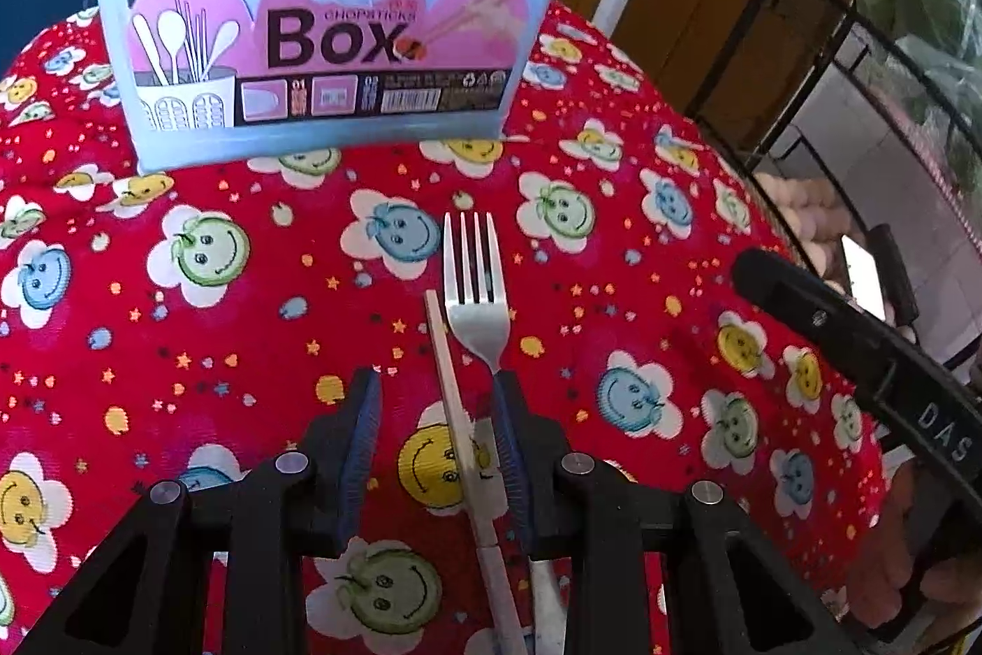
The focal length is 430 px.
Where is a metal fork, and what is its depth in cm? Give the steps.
Position in the image: (477, 315)
Edges: (445, 297), (505, 288)
Apparent size = sqrt((505 - 445)^2 + (297 - 288)^2) = 61 px
Physical size: about 2.3 cm
Depth = focal length * physical size / apparent size = 430 * 2.3 / 61 = 16.2 cm
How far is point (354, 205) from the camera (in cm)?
16.2
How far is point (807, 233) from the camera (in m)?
0.312
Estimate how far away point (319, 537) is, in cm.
6.3
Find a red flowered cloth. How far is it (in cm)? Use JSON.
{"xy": [97, 331], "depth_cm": 11.4}
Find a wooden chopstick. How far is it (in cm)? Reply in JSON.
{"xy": [508, 628], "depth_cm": 8.9}
